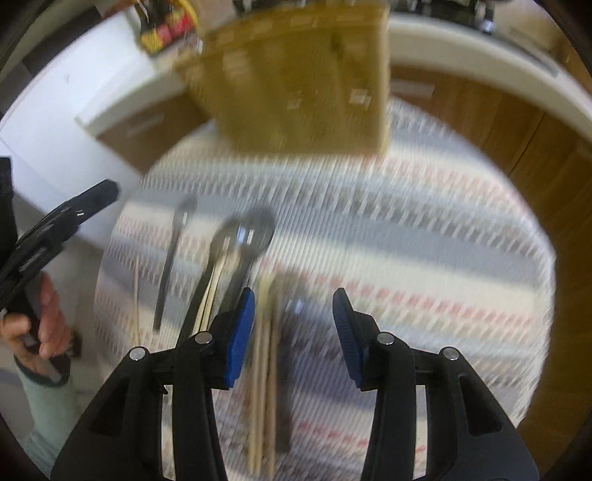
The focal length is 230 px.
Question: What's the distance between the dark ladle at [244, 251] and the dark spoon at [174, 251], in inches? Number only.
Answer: 3.8

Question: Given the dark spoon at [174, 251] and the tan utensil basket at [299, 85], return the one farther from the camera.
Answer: dark spoon

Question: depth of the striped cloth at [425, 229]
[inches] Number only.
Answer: 6.8

